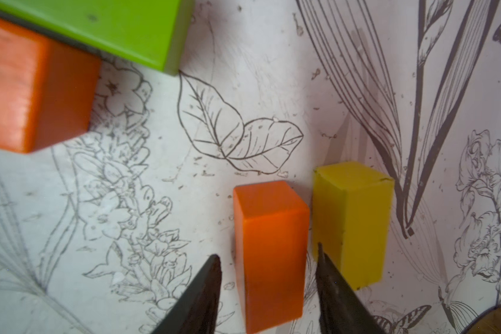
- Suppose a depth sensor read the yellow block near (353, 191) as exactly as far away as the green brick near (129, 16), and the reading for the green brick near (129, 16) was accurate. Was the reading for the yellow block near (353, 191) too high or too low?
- too low
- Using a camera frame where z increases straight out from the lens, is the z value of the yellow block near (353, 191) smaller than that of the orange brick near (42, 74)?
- no
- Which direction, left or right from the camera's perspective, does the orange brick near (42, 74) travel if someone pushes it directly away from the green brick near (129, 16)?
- left
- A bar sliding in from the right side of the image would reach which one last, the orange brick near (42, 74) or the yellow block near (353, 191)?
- the orange brick
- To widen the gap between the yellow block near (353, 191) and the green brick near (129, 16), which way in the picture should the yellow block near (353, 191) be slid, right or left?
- right
